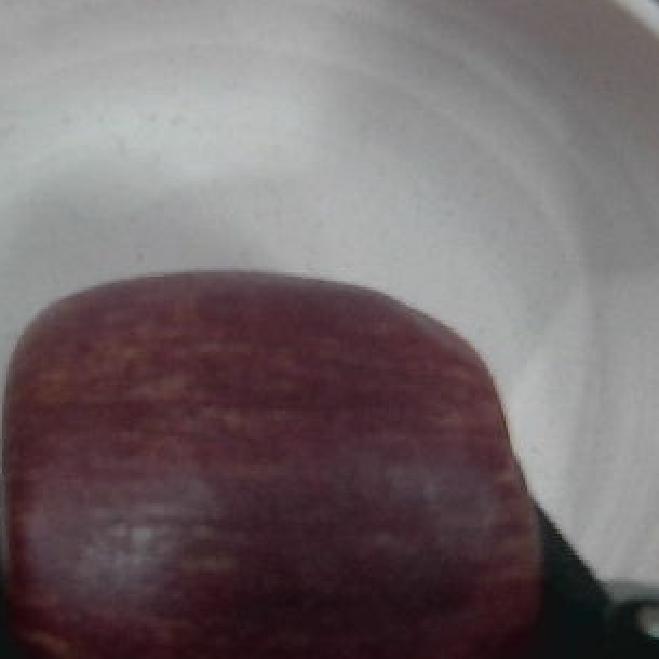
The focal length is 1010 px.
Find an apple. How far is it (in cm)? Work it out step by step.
Position in the image: (273, 530)
Edge pixels: (3, 536), (536, 536)
Size in pixels = 536 - 3 = 533 px
Physical size ≈ 6.3 cm
Distance from the camera = focal length × physical size / size in pixels = 1010 × 6.3 / 533 = 11.9 cm
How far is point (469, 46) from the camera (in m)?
0.146
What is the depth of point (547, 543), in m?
0.127
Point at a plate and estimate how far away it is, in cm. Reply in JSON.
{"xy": [109, 68], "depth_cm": 15.1}
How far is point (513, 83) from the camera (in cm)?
14.9
